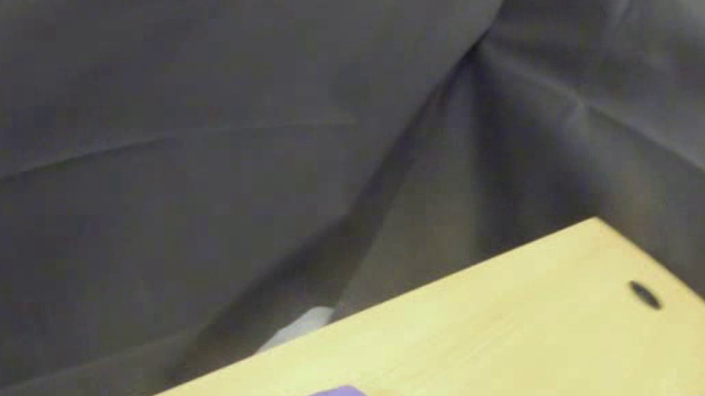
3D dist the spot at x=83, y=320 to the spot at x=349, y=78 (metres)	0.645
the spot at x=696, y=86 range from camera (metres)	0.548
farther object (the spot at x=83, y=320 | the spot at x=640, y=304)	spot at x=83, y=320
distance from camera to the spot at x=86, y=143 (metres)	0.515
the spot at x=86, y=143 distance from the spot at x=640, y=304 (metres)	0.739
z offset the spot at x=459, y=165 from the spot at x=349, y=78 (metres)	0.202
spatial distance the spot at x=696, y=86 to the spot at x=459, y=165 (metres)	0.538
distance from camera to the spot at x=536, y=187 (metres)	0.802
